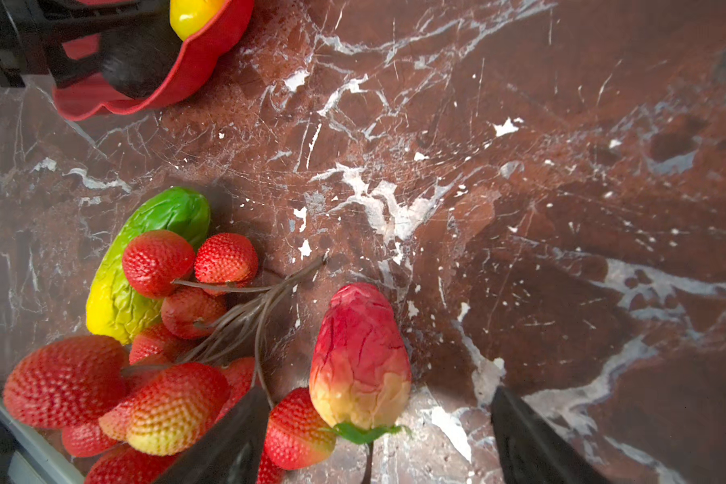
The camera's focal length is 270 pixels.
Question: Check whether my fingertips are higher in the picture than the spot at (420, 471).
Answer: Yes.

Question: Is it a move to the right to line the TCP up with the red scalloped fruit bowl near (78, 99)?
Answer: no

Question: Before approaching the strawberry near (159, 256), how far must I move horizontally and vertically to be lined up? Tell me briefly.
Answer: You'd go 125 mm left and 10 mm up.

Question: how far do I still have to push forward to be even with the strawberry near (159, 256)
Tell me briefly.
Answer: 79 mm in the pointing direction.

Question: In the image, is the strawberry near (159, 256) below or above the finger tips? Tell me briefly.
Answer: In the image, the strawberry near (159, 256) is above the finger tips.

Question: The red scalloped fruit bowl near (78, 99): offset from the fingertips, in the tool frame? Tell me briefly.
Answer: Go 249 mm left, 86 mm up and 198 mm forward.

